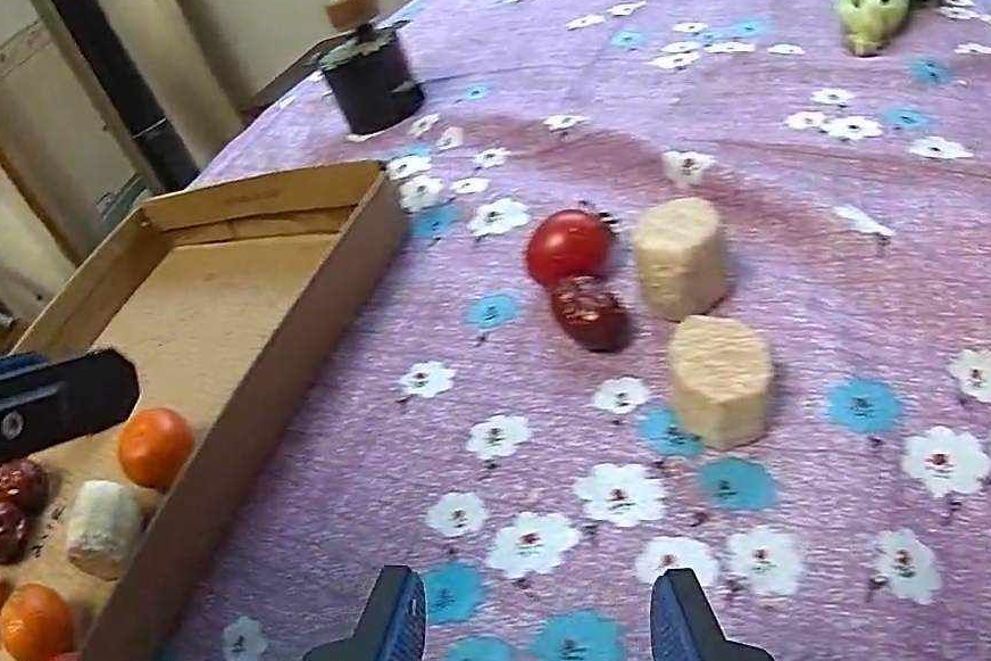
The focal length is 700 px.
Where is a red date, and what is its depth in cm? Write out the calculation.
Position in the image: (589, 312)
Opposite edges: (564, 281), (618, 350)
Span in the image = √((618 - 564)² + (350 - 281)²) = 88 px
Physical span ≈ 3.0 cm
Depth = focal length × physical span / span in the image = 700 × 3.0 / 88 = 23.9 cm
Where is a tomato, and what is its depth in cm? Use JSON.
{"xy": [569, 247], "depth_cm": 24.8}
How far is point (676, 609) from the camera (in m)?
0.103
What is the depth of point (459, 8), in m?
0.550
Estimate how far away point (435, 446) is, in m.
0.235
